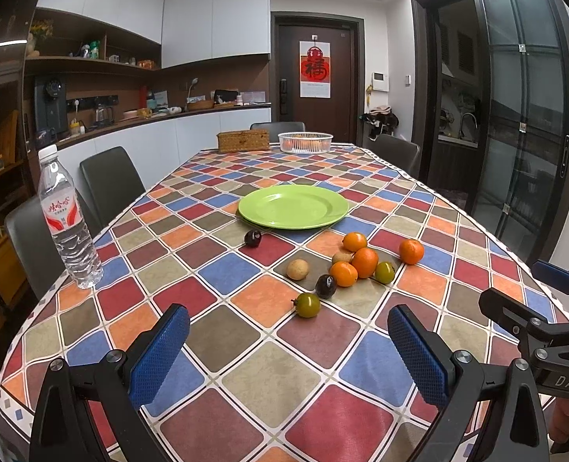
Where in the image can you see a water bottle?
[70, 222]

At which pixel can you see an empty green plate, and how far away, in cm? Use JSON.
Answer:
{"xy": [293, 206], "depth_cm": 50.7}

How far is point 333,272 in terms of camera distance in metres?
0.290

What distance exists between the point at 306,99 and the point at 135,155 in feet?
6.070

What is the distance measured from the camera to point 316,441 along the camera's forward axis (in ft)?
0.435

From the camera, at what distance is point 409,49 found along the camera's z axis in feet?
4.913

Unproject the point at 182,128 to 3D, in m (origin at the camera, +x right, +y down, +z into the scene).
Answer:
(-0.946, -0.953, 1.946)

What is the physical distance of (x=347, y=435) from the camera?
0.134m

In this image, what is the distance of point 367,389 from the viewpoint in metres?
0.170

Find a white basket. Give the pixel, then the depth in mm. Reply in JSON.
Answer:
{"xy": [305, 142], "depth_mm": 1023}

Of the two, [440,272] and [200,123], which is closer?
[440,272]

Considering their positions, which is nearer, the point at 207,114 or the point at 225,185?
the point at 225,185

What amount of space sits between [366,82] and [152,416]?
2785 mm

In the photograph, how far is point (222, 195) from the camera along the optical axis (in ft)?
1.944

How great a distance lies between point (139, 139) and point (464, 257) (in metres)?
1.755

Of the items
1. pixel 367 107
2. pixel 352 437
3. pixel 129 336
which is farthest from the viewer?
pixel 367 107

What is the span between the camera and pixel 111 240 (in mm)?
411

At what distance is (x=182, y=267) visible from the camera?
0.337 m

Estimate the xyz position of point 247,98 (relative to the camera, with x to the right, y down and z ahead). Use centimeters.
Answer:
(-36.3, -129.7, 208.2)

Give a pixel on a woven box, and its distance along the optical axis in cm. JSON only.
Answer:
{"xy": [243, 140], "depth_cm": 110.5}

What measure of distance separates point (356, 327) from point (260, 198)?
0.361 m
